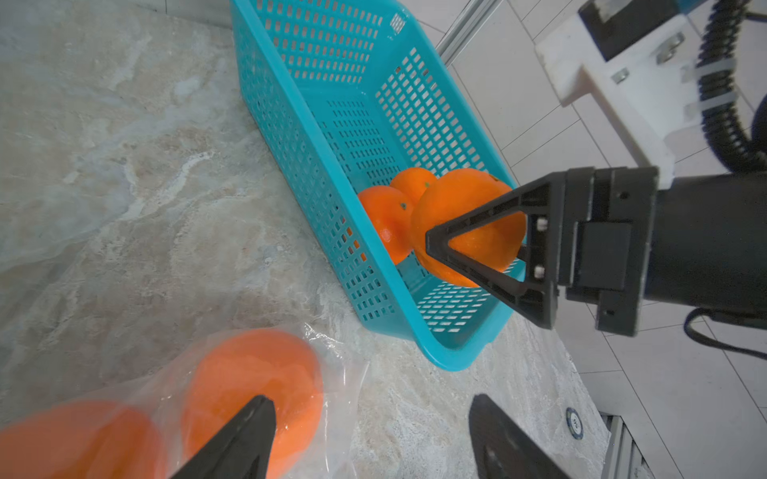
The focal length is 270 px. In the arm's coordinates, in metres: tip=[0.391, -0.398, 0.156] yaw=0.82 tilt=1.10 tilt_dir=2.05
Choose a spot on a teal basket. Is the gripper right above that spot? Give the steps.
Teal basket: pixel (355, 102)
Spot straight below the gripper: (299, 405)
Error right in the image ≈ 0.047 m
Error up in the image ≈ 0.363 m
Image right, in the arm's axes = (cos(yaw), sin(yaw)) = (cos(0.82), sin(0.82)) = (0.682, 0.731)
Image up, in the arm's axes = (-sin(yaw), cos(yaw)) = (-0.731, 0.682)
Move = error right × image right + error up × image up = 0.047 × (0.682, 0.731) + 0.363 × (-0.731, 0.682) = (-0.233, 0.282) m
Goal = tip + move = (0.391, -0.398) + (-0.233, 0.282) = (0.158, -0.116) m
Length of the move = √((-0.233)² + 0.282²) = 0.366 m
Lined up (within 0.02 m)? 0.366 ≥ 0.02, so no
